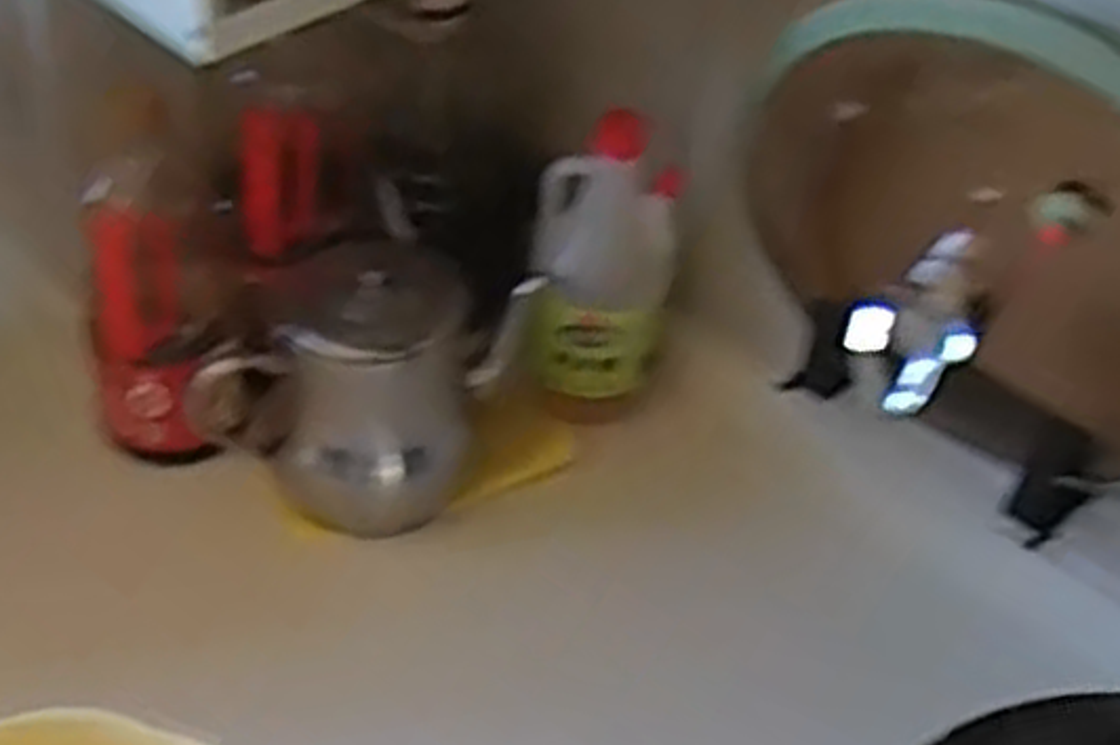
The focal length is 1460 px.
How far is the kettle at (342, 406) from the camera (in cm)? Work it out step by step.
Endpoints: (417, 240), (301, 515)
Real span ≈ 18.8 cm
Span in the image = √((417 − 301)² + (515 − 240)²) = 298 px
Depth = focal length × real span ÷ span in the image = 1460 × 18.8 ÷ 298 = 92.1 cm
